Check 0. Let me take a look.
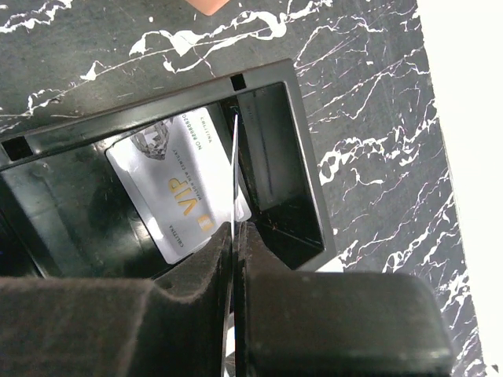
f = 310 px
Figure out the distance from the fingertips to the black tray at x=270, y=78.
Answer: 2.9 inches
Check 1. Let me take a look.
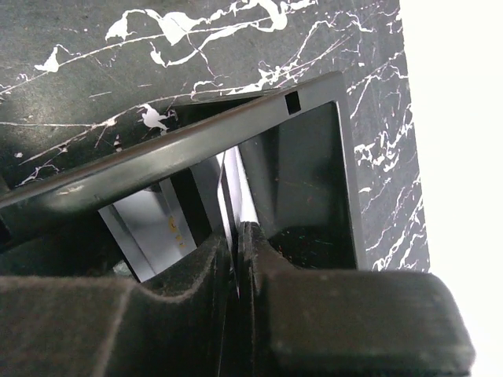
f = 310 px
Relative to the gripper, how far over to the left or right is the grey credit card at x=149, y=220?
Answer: left by 1.7 inches
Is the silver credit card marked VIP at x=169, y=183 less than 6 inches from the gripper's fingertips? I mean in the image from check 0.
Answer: yep
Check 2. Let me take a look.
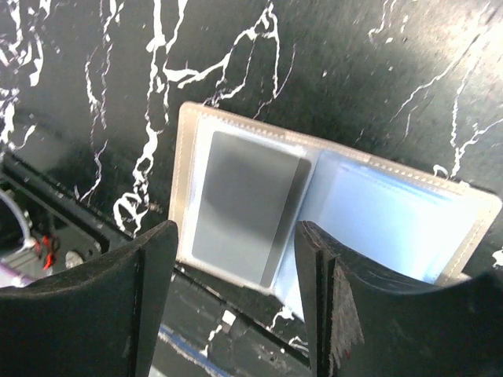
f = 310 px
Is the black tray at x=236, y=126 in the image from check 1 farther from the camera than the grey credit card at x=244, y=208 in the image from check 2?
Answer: nope
